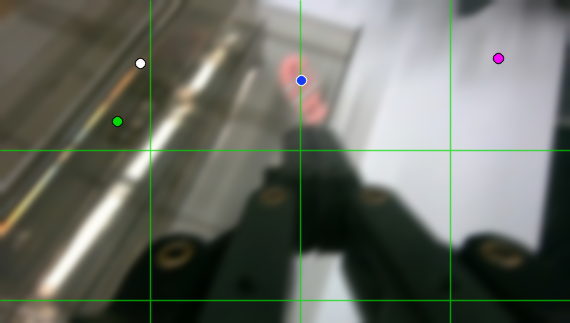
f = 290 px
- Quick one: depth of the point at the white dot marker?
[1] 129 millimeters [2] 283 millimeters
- [1]
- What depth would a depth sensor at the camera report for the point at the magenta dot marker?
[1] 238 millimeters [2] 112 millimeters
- [1]
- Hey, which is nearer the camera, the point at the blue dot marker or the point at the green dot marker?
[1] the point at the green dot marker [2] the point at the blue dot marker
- [1]
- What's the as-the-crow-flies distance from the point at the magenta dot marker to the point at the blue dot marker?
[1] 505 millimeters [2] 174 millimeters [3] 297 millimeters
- [2]
